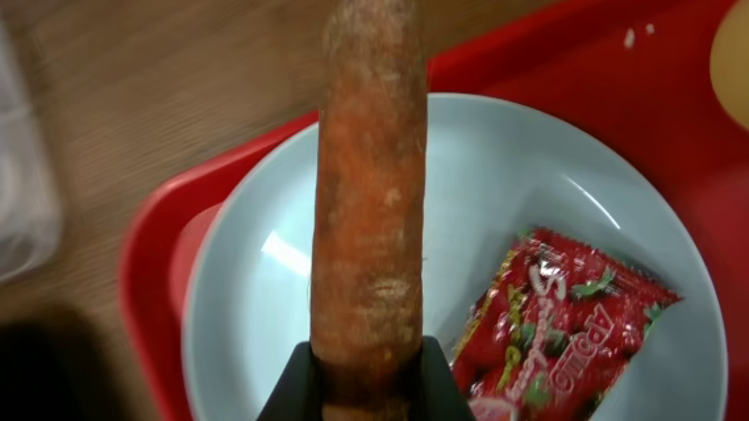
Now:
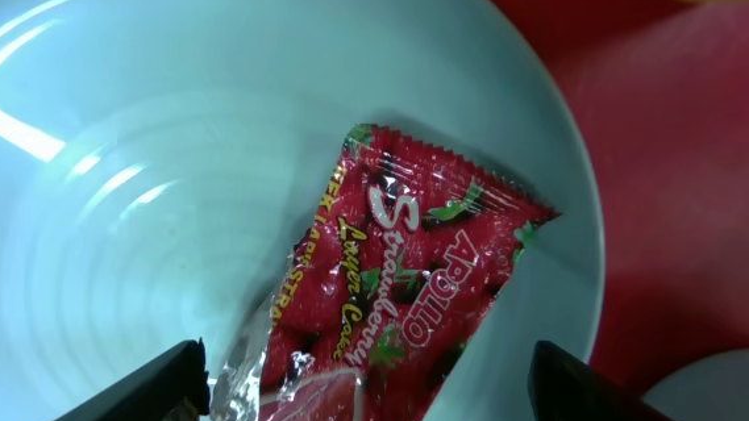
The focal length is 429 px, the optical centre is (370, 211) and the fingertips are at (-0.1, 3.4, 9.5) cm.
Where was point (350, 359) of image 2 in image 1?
[508, 395]
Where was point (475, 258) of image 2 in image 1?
[611, 327]
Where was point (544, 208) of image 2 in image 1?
[668, 292]
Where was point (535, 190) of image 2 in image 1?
[659, 277]
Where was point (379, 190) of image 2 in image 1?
[537, 268]
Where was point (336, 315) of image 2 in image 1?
[501, 354]
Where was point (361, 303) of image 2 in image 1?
[520, 347]
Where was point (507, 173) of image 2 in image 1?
[635, 263]
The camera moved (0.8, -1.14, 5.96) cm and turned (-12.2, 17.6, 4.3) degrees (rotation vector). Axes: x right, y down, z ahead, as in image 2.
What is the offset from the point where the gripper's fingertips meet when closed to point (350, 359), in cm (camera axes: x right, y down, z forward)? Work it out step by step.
Same point in image 1: (508, 395)
Lens distortion: small
Without the rotation = (508, 395) rotated by (12.2, -17.6, -4.3) degrees = (376, 283)
Shift in y = 283 - 359 = -76 px
Pixels from centre = 283 - 211 = 72 px
Depth = (focal length × move down - pixels from centre × move ahead) / shift = (429 × (-1.14) - 72 × 5.96) / (-76) = (-489.06 - 429.12) / (-76) = -918.18 / (-76) = 12.1 cm
Right of the camera = (x - centre x) × depth / focal length = (350 - 370) × 12.1 / 429 = -0.6 cm
Down from the camera = (y - centre y) × depth / focal length = (359 - 211) × 12.1 / 429 = 4.2 cm
From the fingertips = (right, down, depth) - fingertips = (-0.6, 4.2, 12.1) - (-0.1, 3.4, 9.5) = (-0.5, 0.8, 2.6) cm
If I closed now, would that point be between the fingertips? no
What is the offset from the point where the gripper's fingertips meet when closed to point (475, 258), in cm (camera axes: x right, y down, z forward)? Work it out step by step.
Same point in image 1: (611, 327)
Lens distortion: small
Without the rotation = (611, 327) rotated by (12.2, -17.6, -4.3) degrees = (458, 214)
Shift in y = 214 - 258 = -44 px
Pixels from centre = 214 - 211 = 3 px
Depth = (focal length × move down - pixels from centre × move ahead) / shift = (429 × (-1.14) - 3 × 5.96) / (-44) = (-489.06 - 17.88) / (-44) = -506.94 / (-44) = 11.5 cm
Right of the camera = (x - centre x) × depth / focal length = (475 - 370) × 11.5 / 429 = 2.8 cm
Down from the camera = (y - centre y) × depth / focal length = (258 - 211) × 11.5 / 429 = 1.3 cm
From the fingertips = (right, down, depth) - fingertips = (2.8, 1.3, 11.5) - (-0.1, 3.4, 9.5) = (2.9, -2.1, 2.0) cm
If I closed now, would that point be between the fingertips? no
